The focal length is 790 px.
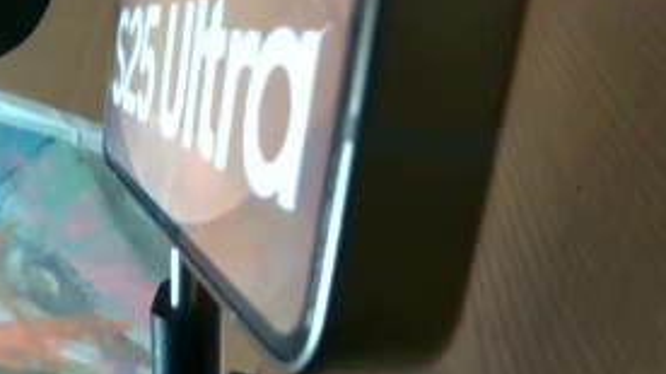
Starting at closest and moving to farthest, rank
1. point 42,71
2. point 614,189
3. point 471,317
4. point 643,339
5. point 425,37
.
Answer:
point 425,37 < point 643,339 < point 614,189 < point 471,317 < point 42,71

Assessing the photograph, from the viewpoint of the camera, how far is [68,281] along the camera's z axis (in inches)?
37.38

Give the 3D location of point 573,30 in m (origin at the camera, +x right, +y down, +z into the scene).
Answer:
(0.097, -0.064, 0.360)

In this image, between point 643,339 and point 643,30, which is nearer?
point 643,339

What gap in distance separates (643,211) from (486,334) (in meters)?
0.083

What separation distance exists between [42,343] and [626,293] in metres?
0.894

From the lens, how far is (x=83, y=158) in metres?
0.850

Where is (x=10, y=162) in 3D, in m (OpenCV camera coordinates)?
(-0.363, -0.030, 0.842)

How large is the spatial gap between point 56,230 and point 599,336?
0.748 metres

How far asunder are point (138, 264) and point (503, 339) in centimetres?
69.1

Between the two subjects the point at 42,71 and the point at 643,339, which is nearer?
the point at 643,339

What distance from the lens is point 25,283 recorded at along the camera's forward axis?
94.4 centimetres

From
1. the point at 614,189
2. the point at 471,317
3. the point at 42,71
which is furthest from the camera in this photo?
the point at 42,71

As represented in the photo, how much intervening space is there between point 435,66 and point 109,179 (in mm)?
868

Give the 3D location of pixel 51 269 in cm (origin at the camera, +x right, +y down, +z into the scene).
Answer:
(-35.1, 10.1, 93.6)

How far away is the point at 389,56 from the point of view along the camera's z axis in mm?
39

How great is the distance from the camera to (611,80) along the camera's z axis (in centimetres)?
32.6

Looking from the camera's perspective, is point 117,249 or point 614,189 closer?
point 614,189

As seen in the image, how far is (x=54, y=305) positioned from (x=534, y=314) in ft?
2.605

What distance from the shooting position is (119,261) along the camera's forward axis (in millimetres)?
940

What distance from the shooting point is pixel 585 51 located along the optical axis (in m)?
0.346

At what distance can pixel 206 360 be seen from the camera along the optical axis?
8.6 cm

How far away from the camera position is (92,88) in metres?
0.792
